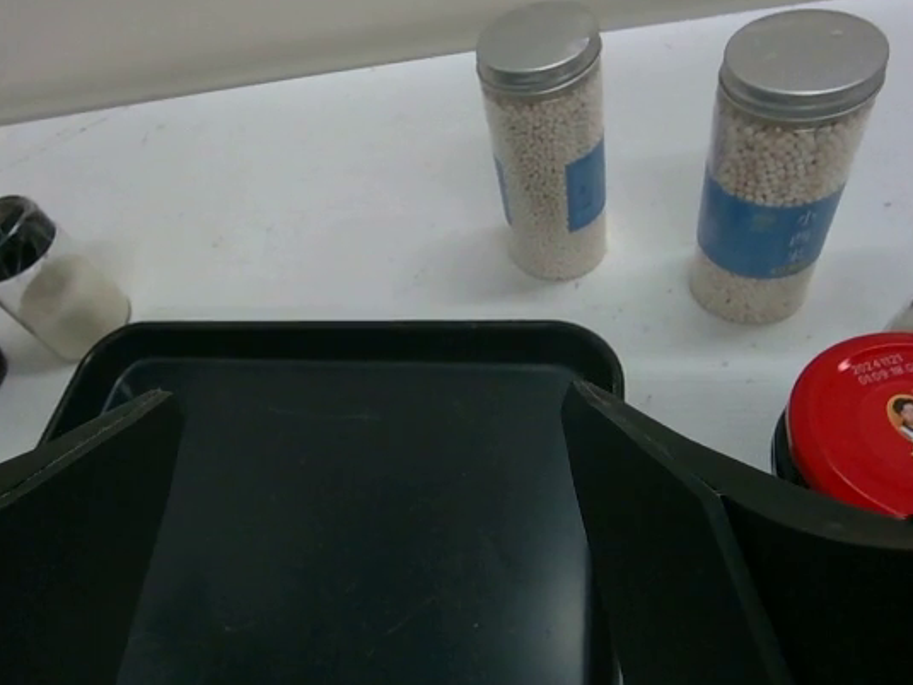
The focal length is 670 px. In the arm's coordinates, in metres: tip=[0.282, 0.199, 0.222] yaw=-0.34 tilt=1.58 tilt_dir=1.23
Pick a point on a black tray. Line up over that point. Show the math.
Black tray: pixel (372, 547)
Going straight down, the gripper lands at: (508, 641)
Offset right in the image ≈ -0.063 m
Offset up in the image ≈ 0.049 m
Image right, in the arm's axes = (cos(yaw), sin(yaw)) = (cos(-0.34), sin(-0.34)) = (0.943, -0.333)
Image up, in the arm's axes = (-sin(yaw), cos(yaw)) = (0.333, 0.943)
Move = offset right · image right + offset up · image up = -0.063 · (0.943, -0.333) + 0.049 · (0.333, 0.943) = (-0.043, 0.067) m
Target = tip + move = (0.282, 0.199) + (-0.043, 0.067) = (0.239, 0.266) m
Distance to move = √((-0.043)² + 0.067²) = 0.080 m
Lined up to begin with (within 0.02 m)? 0.080 ≥ 0.02, so no
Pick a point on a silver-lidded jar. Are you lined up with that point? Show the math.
Silver-lidded jar: pixel (538, 53)
Going straight down, the gripper lands at: (508, 641)
Offset right in the image ≈ 0.062 m
Offset up in the image ≈ 0.206 m
Image right, in the arm's axes = (cos(yaw), sin(yaw)) = (cos(-0.34), sin(-0.34)) = (0.943, -0.333)
Image up, in the arm's axes = (-sin(yaw), cos(yaw)) = (0.333, 0.943)
Move = offset right · image right + offset up · image up = 0.062 · (0.943, -0.333) + 0.206 · (0.333, 0.943) = (0.127, 0.174) m
Target = tip + move = (0.282, 0.199) + (0.127, 0.174) = (0.409, 0.373) m
Distance to move = √(0.127² + 0.174²) = 0.215 m
Lined up (within 0.02 m)? 0.215 ≥ 0.02, so no
